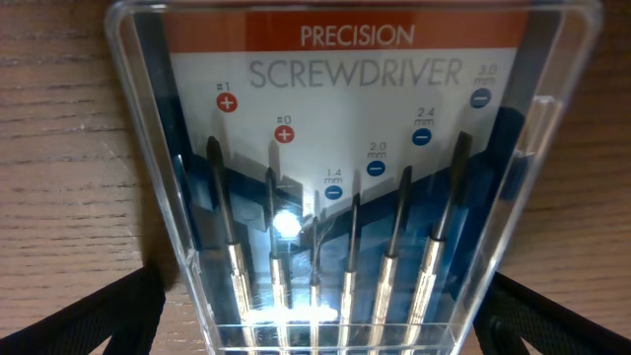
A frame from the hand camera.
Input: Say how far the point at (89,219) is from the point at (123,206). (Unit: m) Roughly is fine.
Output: 0.01
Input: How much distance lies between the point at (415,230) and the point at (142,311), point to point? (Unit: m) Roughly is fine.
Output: 0.08
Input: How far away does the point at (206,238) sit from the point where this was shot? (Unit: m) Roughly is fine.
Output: 0.08
